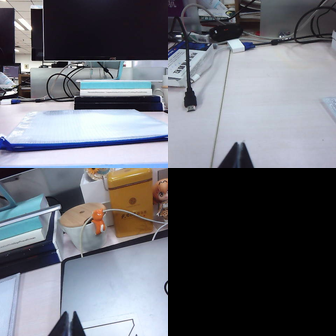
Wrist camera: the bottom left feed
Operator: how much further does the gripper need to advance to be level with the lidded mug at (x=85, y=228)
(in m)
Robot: Around 0.227 m forward.
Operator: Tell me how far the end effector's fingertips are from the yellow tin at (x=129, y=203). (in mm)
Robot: The yellow tin at (x=129, y=203) is 281 mm away.
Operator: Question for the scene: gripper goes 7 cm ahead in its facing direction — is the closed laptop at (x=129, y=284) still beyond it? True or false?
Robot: True.
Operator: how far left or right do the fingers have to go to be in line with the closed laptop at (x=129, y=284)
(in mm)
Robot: Around 69 mm right.
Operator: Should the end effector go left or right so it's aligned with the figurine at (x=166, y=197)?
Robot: Right, I think.
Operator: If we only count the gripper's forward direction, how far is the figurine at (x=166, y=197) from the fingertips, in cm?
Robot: 28.1 cm in the pointing direction.
